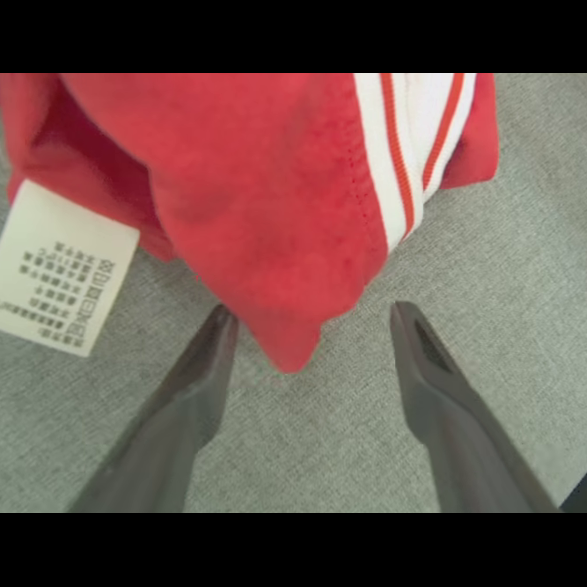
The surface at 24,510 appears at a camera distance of 11 centimeters.
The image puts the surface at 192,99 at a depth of 6 centimeters.
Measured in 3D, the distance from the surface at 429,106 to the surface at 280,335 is 7 centimeters.
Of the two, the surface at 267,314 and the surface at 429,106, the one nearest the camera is the surface at 267,314.
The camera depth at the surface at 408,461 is 14 centimeters.
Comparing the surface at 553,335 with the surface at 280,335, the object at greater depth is the surface at 553,335.
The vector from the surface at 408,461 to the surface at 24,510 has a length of 11 centimeters.
